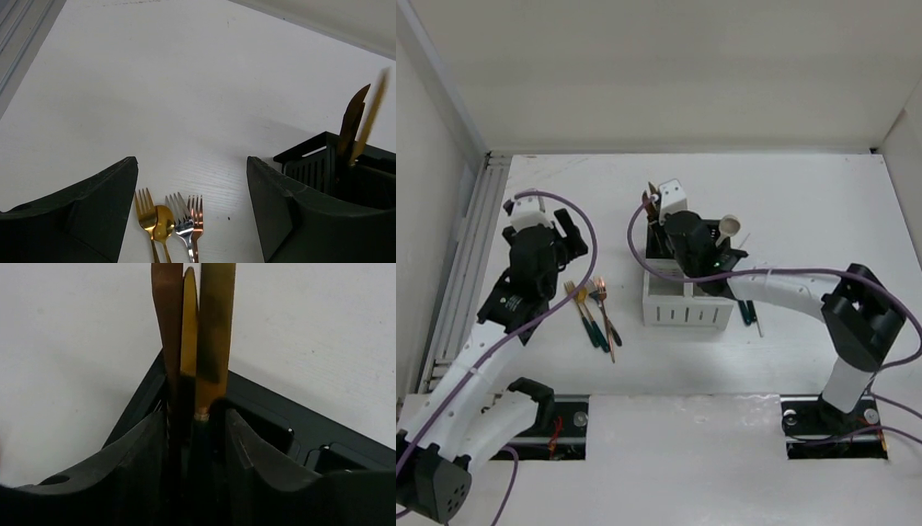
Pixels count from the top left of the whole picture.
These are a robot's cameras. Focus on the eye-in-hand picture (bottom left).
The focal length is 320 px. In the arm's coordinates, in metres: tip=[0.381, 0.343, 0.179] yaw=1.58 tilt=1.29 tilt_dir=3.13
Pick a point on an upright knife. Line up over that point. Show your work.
Upright knife: at (216, 300)
Spot straight below the gripper: (193, 417)
Gap right in the image ≈ 0.005 m
Gap up in the image ≈ 0.030 m
Image right, in the arm's axes = (cos(yaw), sin(yaw)) = (cos(1.58), sin(1.58)) = (-0.009, 1.000)
Image up, in the arm's axes = (-sin(yaw), cos(yaw)) = (-1.000, -0.009)
Move = gap right × image right + gap up × image up = 0.005 × (-0.009, 1.000) + 0.030 × (-1.000, -0.009) = (-0.030, 0.005) m
New position = tip + move = (0.381, 0.343) + (-0.030, 0.005) = (0.351, 0.348) m
Length of the move = √((-0.030)² + 0.005²) = 0.030 m
Lined up before moving (within 0.02 m)? 0.030 ≥ 0.02, so no
